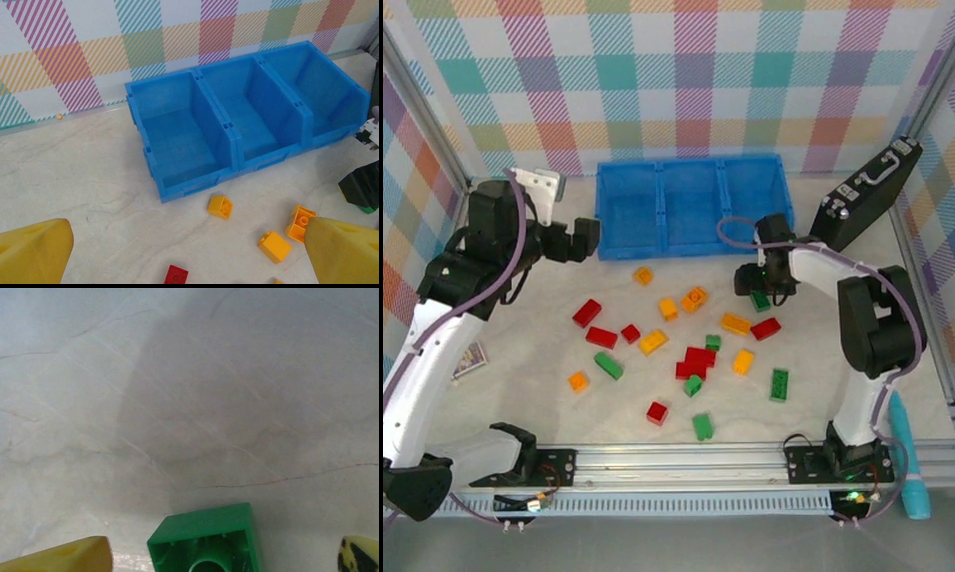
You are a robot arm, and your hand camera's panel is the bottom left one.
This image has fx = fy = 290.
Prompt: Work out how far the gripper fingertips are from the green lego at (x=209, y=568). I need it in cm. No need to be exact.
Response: about 1 cm

